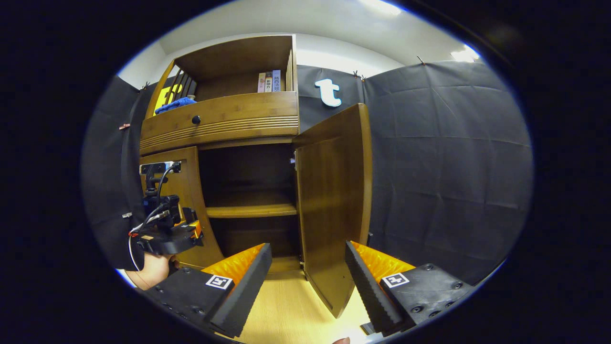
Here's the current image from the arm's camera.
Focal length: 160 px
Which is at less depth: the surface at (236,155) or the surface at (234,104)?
The nearer one is the surface at (234,104).

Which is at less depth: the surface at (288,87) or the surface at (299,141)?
The nearer one is the surface at (299,141).

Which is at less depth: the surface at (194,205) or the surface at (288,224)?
The nearer one is the surface at (194,205).

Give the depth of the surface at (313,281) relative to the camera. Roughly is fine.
36 centimetres from the camera.

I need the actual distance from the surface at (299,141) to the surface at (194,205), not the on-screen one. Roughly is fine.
Looks like 36 centimetres.

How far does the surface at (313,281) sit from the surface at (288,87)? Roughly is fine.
It's about 83 centimetres.

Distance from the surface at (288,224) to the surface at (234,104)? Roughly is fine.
Around 72 centimetres.

